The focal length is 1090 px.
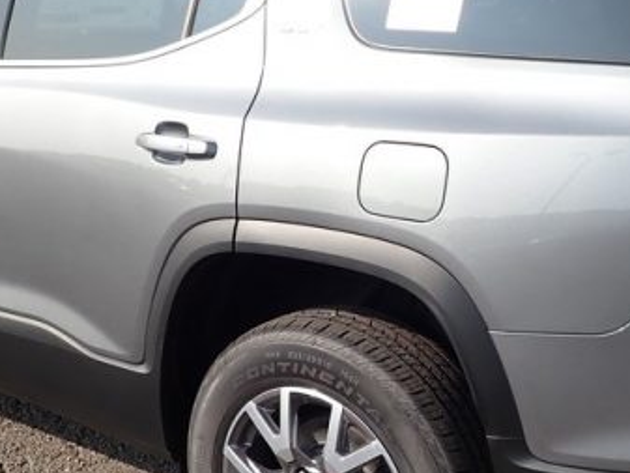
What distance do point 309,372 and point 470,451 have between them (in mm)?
389

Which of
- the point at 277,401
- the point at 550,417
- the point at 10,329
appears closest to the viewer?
the point at 550,417

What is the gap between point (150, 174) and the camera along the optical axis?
2.64m

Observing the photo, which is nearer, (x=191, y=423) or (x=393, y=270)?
(x=393, y=270)

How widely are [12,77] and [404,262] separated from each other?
1.41 metres

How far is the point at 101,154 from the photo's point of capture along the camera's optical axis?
2.74 m

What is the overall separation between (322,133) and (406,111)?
0.20 meters

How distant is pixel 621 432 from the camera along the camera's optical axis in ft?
6.79

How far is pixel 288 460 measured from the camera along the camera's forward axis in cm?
251

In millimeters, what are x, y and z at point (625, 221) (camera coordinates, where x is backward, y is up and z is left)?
(-1989, 28, -568)

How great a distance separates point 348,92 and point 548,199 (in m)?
0.54

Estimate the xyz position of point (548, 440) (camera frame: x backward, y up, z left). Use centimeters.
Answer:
(-214, -40, -46)

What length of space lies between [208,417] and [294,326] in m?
0.34

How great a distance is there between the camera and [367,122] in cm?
228

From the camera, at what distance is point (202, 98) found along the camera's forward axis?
2.59 meters

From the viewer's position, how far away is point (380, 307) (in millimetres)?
2541

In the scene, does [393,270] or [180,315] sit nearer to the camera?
[393,270]

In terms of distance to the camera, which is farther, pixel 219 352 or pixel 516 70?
pixel 219 352

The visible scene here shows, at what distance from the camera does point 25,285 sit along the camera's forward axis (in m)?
3.00

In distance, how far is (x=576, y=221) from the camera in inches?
79.9

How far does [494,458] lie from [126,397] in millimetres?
1059

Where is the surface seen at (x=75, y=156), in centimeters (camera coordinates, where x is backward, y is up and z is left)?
(-280, 21, 61)

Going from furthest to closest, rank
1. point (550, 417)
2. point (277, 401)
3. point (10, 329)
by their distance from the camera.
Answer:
point (10, 329) → point (277, 401) → point (550, 417)
